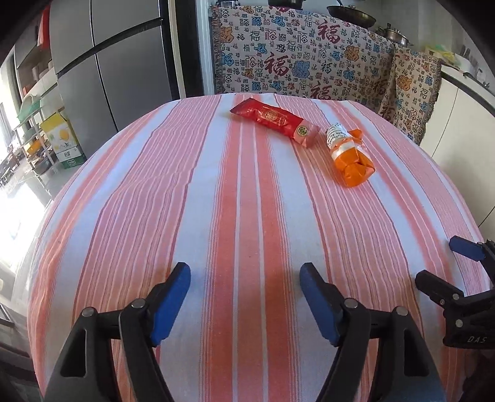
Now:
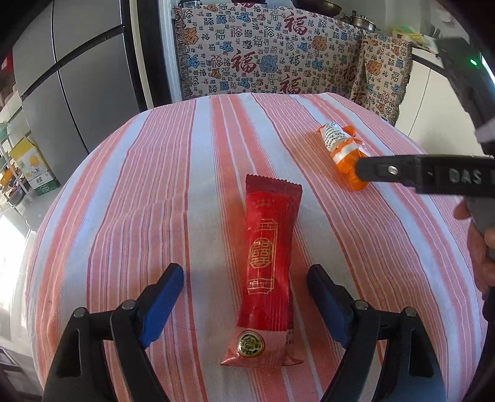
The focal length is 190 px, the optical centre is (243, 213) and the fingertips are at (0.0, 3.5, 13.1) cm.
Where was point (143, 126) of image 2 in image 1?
[170, 113]
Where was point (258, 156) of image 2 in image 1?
[263, 148]
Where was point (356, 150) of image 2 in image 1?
[353, 148]
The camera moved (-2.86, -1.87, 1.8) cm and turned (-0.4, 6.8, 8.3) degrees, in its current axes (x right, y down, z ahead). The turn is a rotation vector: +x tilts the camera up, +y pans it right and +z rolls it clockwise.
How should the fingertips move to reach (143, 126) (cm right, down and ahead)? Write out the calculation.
Same point in image 1: (170, 113)
Lens distortion: too large to triangulate
Depth ≈ 24.8 cm
Right of the camera ≈ -16.1 cm
Down from the camera ≈ -13.9 cm
From the fingertips = (right, down, depth) - fingertips = (-16.1, -13.9, 24.8) - (0.0, 3.5, 13.1) = (-16.1, -17.4, 11.7) cm
Is that point where the fingertips would close? no
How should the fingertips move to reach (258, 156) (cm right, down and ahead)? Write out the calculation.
Same point in image 1: (263, 148)
Lens distortion: small
Corrected for the turn = (263, 148) rotated by (0.4, -6.8, -8.3) degrees = (231, 146)
Shift in x = 231 - 258 = -27 px
Pixels from centre = 231 - 243 = -12 px
Depth = (focal length · move right - pixels from centre · move ahead) / shift = (190 · (-2.86) - (-12) · 1.8) / (-27) = (-543.4 - (-21.6)) / (-27) = -521.8 / (-27) = 19.3 cm
Right of the camera ≈ 1.5 cm
Down from the camera ≈ -6.1 cm
From the fingertips = (right, down, depth) - fingertips = (1.5, -6.1, 19.3) - (0.0, 3.5, 13.1) = (1.5, -9.6, 6.2) cm
Is that point where the fingertips would close? no
